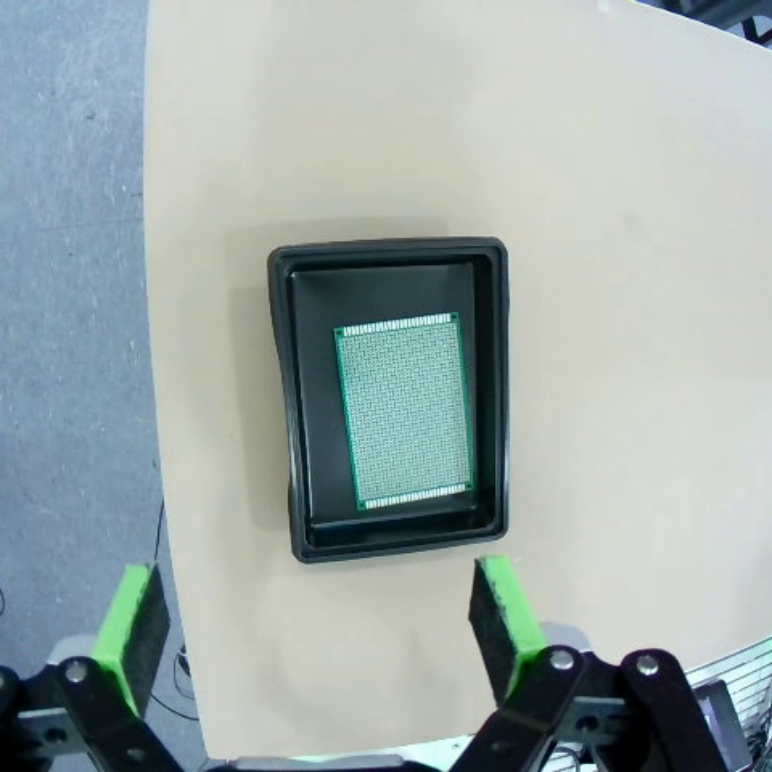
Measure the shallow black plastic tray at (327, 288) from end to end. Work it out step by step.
Actual size ≈ 18.8 cm
Opposite edges: (385, 240), (409, 550)
Size in the image = √((409 − 385)² + (550 − 240)²) = 311 px
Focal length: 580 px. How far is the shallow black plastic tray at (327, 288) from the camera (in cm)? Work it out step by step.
Distance = focal length × actual size ÷ size in the image = 580 × 18.8 ÷ 311 = 35.1 cm
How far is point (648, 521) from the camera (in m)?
0.403
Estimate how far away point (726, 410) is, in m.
0.395
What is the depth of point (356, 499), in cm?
36.9
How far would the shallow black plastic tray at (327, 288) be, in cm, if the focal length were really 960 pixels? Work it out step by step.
Distance = focal length × actual size ÷ size in the image = 960 × 18.8 ÷ 311 = 58.0 cm
